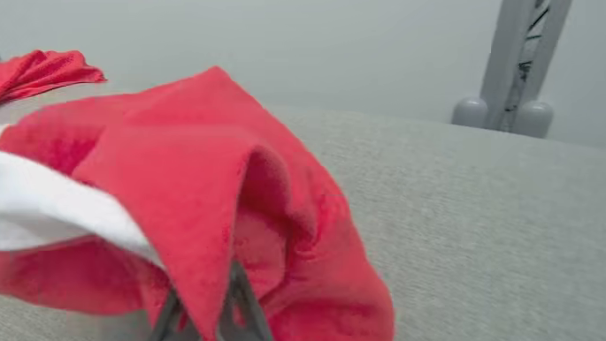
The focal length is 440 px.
Of point [440, 110] and point [501, 322], which sits deeper in the scene?

point [440, 110]

If I'm looking through this camera, how far away is point [402, 58]? (in centimetres)

roughly 60.2 centimetres

Taking point [462, 149] as the closer one, how much farther is point [9, 106]? (in centimetres)

roughly 10.4 centimetres

Looking at this photo, is point [599, 261] or point [83, 325] farther from where the picture was taken?

point [599, 261]

Between point [83, 325] and point [599, 261], what's the distance? (in centimetres)

roughly 26.9 centimetres

How much distance lies between point [462, 149] and point [9, 106], point to point? (in centimetres)

roughly 45.2 centimetres

